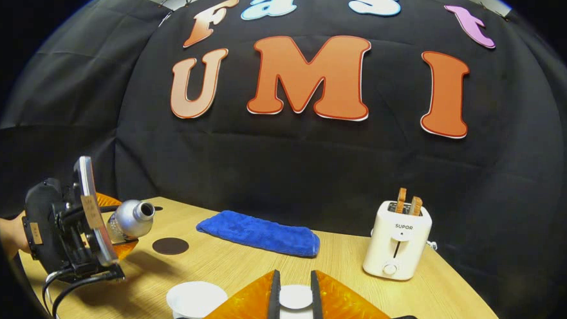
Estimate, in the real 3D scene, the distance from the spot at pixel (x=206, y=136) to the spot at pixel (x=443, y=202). 77.4 centimetres
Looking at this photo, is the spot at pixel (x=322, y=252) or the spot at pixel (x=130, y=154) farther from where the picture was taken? The spot at pixel (x=130, y=154)
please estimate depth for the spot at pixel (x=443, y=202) 42.0 centimetres
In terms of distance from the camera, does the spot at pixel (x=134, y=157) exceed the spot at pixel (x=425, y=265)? Yes
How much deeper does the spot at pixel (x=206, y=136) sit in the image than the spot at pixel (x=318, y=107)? 14.3 centimetres
